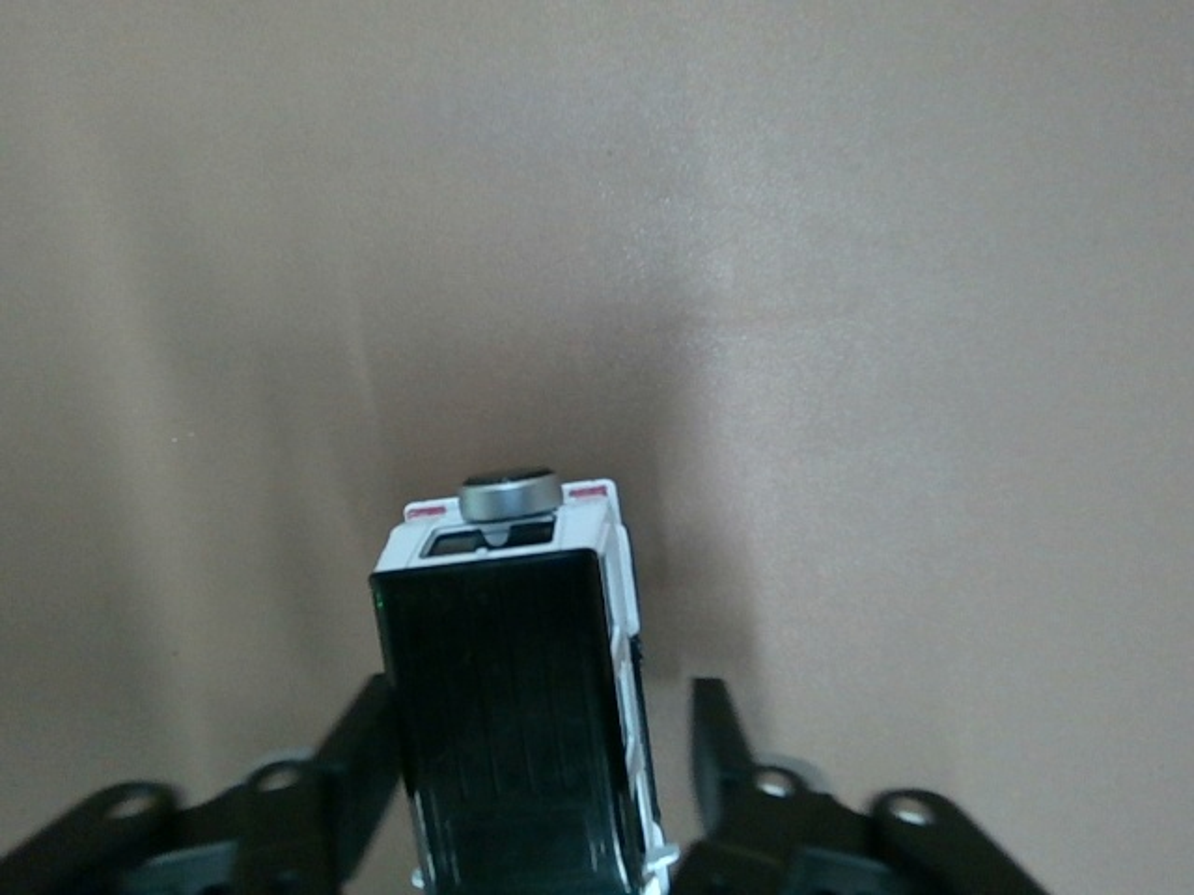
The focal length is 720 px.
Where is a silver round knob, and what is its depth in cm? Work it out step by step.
Location: (512, 493)
Endpoints: (459, 502), (560, 486)
Size in the image = sqrt((560 - 459)**2 + (502 - 486)**2) = 102 px
True size ~ 2.1 cm
Distance = focal length * true size / size in the image = 720 * 2.1 / 102 = 14.8 cm
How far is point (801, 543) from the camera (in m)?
0.187
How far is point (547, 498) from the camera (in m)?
0.148
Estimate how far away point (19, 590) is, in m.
0.191
